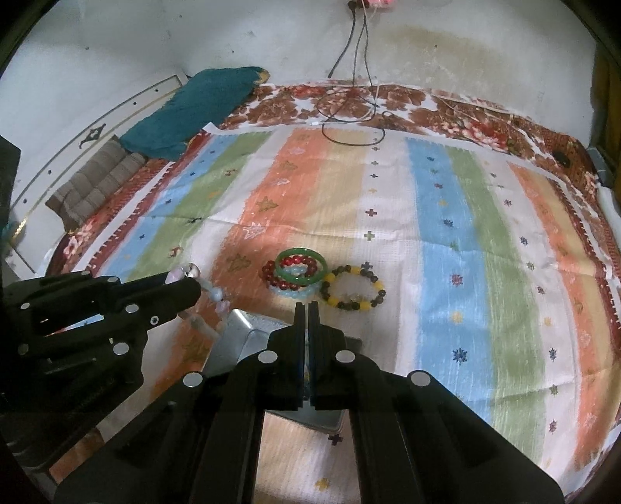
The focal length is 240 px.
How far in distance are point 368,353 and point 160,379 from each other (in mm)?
269

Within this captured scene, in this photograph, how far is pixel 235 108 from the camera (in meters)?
0.79

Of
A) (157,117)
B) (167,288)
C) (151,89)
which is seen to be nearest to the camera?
(167,288)

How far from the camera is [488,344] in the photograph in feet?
0.77

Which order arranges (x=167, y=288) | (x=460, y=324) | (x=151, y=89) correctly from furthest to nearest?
1. (x=151, y=89)
2. (x=460, y=324)
3. (x=167, y=288)

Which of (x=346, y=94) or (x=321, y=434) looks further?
(x=346, y=94)

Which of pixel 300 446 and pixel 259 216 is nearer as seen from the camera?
pixel 300 446

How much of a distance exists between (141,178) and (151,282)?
70.6 cm

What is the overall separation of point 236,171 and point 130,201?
0.34 m

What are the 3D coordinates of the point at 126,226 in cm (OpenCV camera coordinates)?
(-44.7, -6.6, 45.5)

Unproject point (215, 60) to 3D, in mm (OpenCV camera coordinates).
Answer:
(-454, -932, 800)

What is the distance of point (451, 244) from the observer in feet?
1.10

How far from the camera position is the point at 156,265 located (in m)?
0.37

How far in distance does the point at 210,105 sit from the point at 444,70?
35.83 inches

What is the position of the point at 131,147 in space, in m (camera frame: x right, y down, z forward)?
(-0.659, -0.395, 0.636)

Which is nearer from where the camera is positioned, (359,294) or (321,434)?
(321,434)

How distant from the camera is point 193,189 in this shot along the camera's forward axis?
50.5 centimetres

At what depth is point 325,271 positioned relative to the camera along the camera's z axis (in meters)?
0.33

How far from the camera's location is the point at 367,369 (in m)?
0.07

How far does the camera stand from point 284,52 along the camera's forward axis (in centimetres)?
73.4

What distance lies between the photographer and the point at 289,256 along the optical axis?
35.9cm

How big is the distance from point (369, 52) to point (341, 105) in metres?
0.30

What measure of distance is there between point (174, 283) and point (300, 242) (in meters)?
0.27
